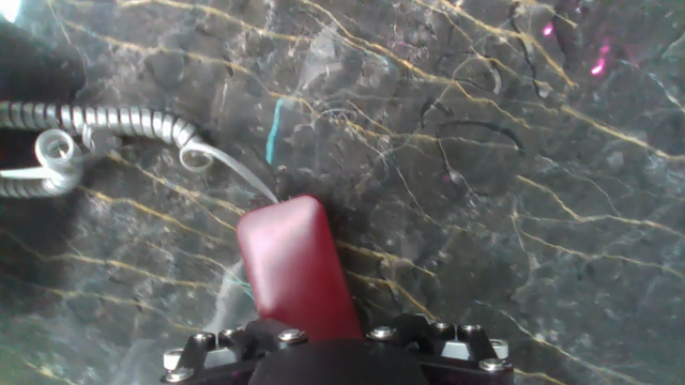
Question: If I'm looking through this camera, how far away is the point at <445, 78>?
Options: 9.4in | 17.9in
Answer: 9.4in

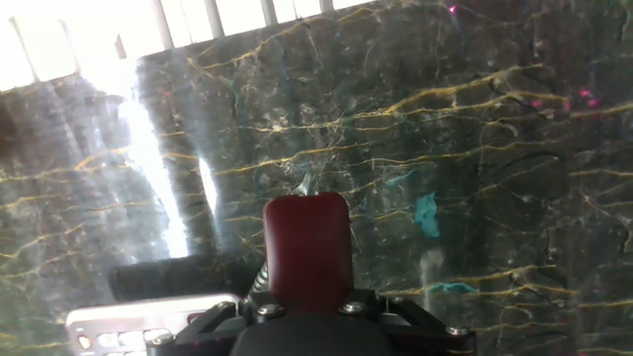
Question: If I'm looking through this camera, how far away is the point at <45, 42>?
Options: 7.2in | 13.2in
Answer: 13.2in

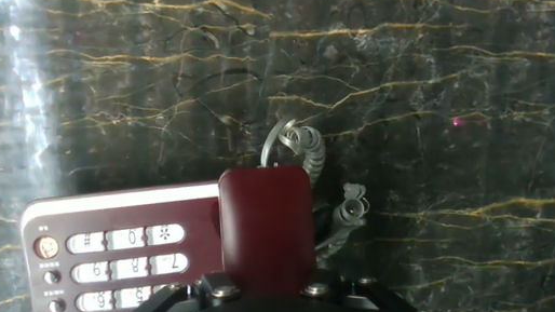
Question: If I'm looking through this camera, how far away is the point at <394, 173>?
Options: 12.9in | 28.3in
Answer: 12.9in

